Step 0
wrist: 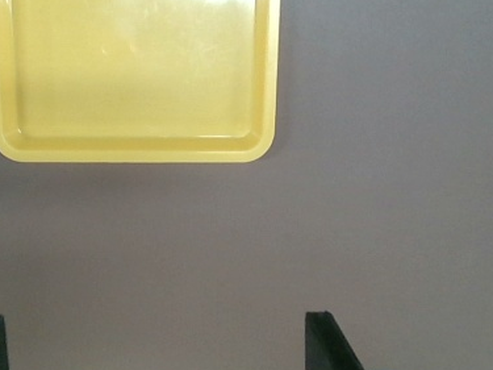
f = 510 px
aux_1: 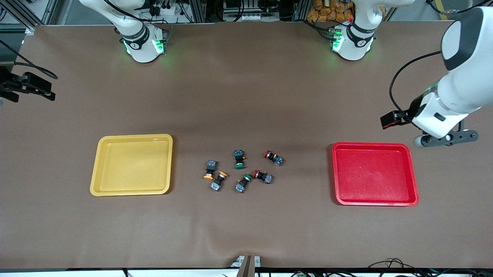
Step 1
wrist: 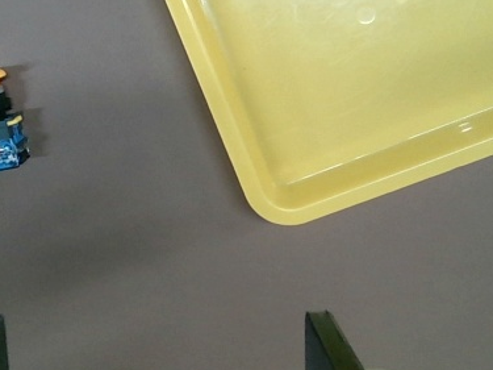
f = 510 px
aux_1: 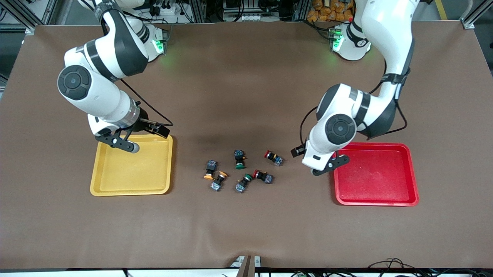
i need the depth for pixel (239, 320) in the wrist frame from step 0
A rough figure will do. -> I'd say 28 in.
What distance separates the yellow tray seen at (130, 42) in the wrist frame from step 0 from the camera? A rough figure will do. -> It's about 23 in away.
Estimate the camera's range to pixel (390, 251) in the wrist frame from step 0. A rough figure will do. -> About 28 in.
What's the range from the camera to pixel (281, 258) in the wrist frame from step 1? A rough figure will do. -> 18 in or so.
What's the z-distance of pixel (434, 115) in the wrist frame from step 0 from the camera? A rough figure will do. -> Maybe 26 in.
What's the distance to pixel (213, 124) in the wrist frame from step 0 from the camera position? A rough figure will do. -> Around 24 in.
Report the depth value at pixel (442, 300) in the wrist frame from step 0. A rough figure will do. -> Estimated at 29 in.
